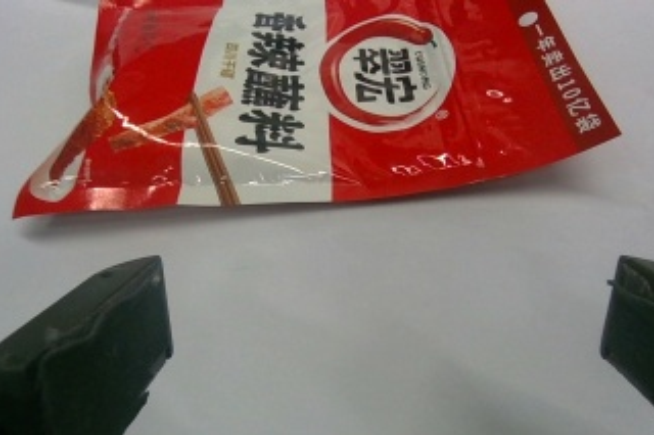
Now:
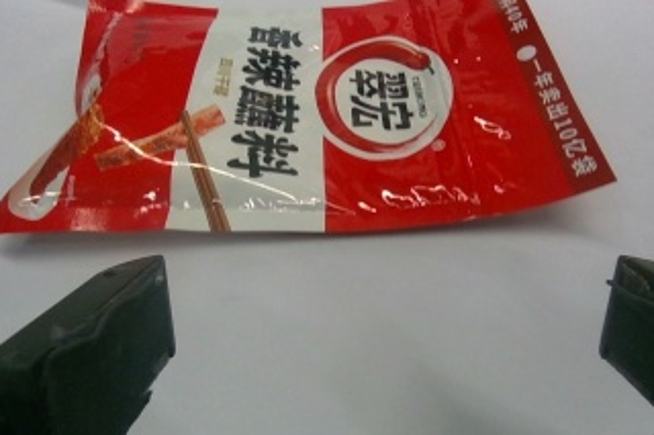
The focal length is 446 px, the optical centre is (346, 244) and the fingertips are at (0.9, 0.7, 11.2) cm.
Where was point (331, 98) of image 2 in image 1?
[335, 76]
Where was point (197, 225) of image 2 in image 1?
[208, 200]
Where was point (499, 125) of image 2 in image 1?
[502, 91]
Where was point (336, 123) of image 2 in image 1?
[340, 99]
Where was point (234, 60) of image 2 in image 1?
[239, 44]
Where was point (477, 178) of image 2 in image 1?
[481, 143]
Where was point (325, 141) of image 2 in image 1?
[331, 117]
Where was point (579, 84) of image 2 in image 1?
[583, 49]
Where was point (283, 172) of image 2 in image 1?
[289, 147]
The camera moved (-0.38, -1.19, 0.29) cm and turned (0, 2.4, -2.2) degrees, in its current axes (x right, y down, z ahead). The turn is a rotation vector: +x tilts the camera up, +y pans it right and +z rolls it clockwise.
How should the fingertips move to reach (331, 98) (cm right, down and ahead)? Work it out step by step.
Same point in image 1: (335, 76)
Lens distortion: small
With the camera's turn undone = (335, 76) rotated by (0, -2.4, 2.2) degrees = (323, 75)
Parallax in y = 75 - 98 = -23 px
Pixels from centre = 75 - 244 = -169 px
Depth = (focal length * move down - pixels from centre * move ahead) / parallax = (446 * (-1.19) - (-169) * 0.29) / (-23) = (-530.74 - (-49.01)) / (-23) = -481.73 / (-23) = 20.9 cm
Right of the camera = (x - centre x) * depth / focal length = (331 - 346) * 20.9 / 446 = -0.7 cm
Down from the camera = (y - centre y) * depth / focal length = (98 - 244) * 20.9 / 446 = -6.8 cm
Offset = (right, down, depth) - fingertips = (-0.7, -6.8, 20.9) - (0.9, 0.7, 11.2) = (-1.6, -7.5, 9.7) cm
Between the fingers? no
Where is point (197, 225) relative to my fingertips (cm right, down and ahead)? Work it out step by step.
Same point in image 1: (208, 200)
Lens distortion: small
With the camera's turn undone = (208, 200) rotated by (0, -2.4, 2.2) degrees = (189, 194)
Parallax in y = 194 - 225 = -31 px
Pixels from centre = 194 - 244 = -50 px
Depth = (focal length * move down - pixels from centre * move ahead) / parallax = (446 * (-1.19) - (-50) * 0.29) / (-31) = (-530.74 - (-14.5)) / (-31) = -516.24 / (-31) = 16.7 cm
Right of the camera = (x - centre x) * depth / focal length = (197 - 346) * 16.7 / 446 = -5.6 cm
Down from the camera = (y - centre y) * depth / focal length = (225 - 244) * 16.7 / 446 = -0.7 cm
Offset = (right, down, depth) - fingertips = (-5.6, -0.7, 16.7) - (0.9, 0.7, 11.2) = (-6.5, -1.4, 5.5) cm
Between the fingers? no
